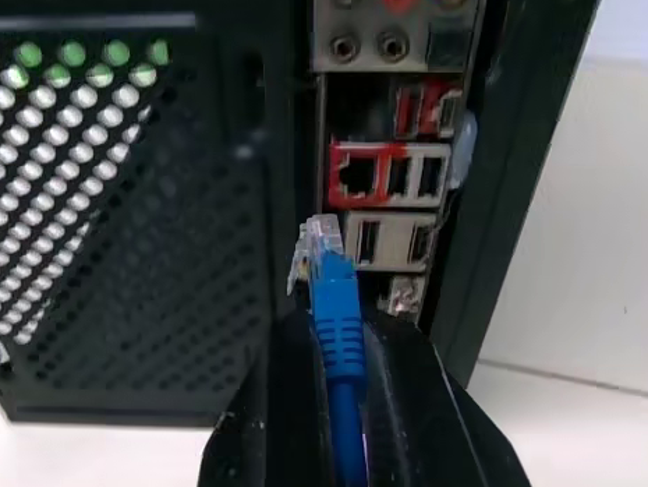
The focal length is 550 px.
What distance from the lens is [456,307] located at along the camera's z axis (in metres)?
0.18

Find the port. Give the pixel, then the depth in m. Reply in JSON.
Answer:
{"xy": [357, 177], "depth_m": 0.153}

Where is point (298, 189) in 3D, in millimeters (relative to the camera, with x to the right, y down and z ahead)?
(-7, -15, 154)

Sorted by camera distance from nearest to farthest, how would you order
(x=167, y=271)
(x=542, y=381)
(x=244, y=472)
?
1. (x=244, y=472)
2. (x=167, y=271)
3. (x=542, y=381)

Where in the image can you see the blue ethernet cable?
(339,327)

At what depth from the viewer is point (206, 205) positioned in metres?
0.16

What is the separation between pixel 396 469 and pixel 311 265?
0.04m

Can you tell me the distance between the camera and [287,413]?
0.06 m

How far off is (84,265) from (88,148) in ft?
0.14

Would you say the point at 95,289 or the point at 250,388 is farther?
the point at 95,289

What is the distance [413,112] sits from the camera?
0.466 feet

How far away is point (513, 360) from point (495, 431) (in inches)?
7.43

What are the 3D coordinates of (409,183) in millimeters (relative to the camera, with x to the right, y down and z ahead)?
(23, -16, 154)

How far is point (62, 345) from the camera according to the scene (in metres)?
0.19

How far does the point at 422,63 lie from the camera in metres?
0.13

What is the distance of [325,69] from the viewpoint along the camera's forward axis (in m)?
0.13

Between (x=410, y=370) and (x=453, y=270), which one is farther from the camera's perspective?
(x=453, y=270)

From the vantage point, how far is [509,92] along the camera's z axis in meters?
0.14

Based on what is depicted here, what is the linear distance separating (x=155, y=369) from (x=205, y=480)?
148 mm
